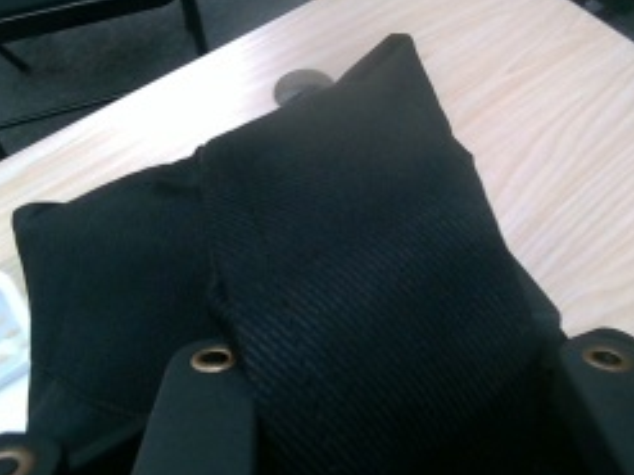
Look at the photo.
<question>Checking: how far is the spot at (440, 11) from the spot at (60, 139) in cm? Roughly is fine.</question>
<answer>33 cm</answer>
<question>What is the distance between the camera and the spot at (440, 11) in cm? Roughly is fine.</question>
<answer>48 cm</answer>
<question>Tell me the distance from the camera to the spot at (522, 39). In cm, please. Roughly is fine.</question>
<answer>46 cm</answer>
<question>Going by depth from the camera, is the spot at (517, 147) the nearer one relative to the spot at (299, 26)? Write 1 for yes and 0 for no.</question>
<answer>1</answer>
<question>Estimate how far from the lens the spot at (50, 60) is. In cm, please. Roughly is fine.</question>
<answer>139 cm</answer>
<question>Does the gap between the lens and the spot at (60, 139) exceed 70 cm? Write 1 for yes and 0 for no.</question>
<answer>0</answer>
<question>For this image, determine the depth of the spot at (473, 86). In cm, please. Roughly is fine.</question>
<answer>44 cm</answer>
